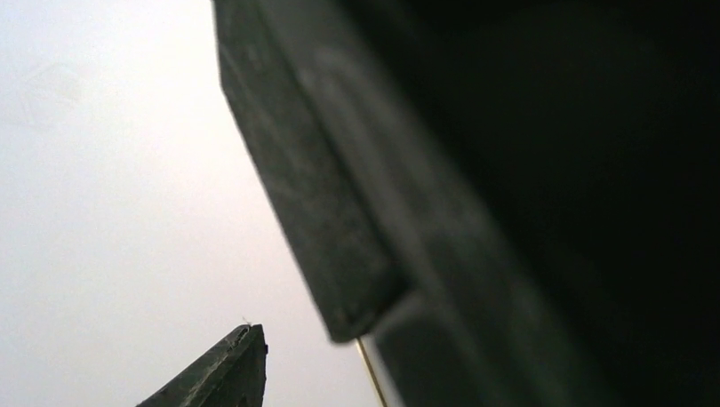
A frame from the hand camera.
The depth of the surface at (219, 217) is 0.384 metres.
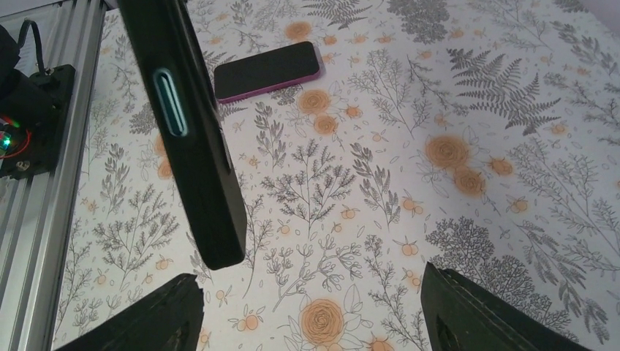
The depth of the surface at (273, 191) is 0.352 metres.
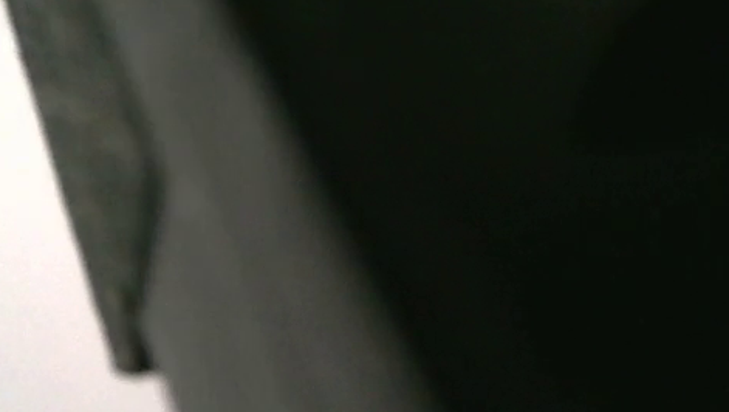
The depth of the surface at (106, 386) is 0.349 metres.
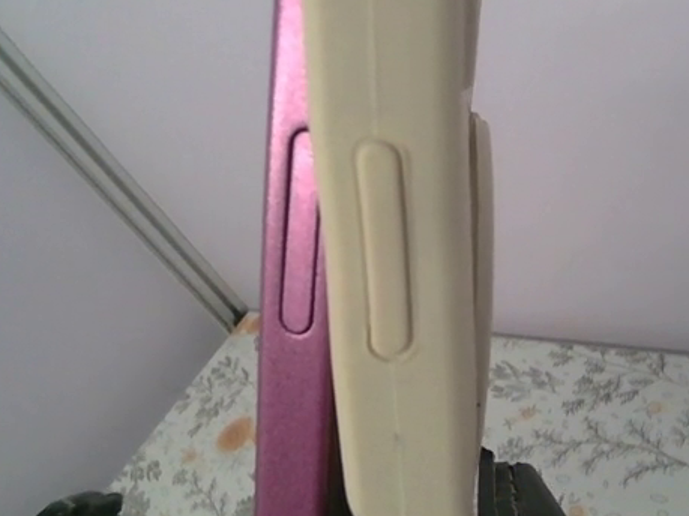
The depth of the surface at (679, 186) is 0.353 metres.
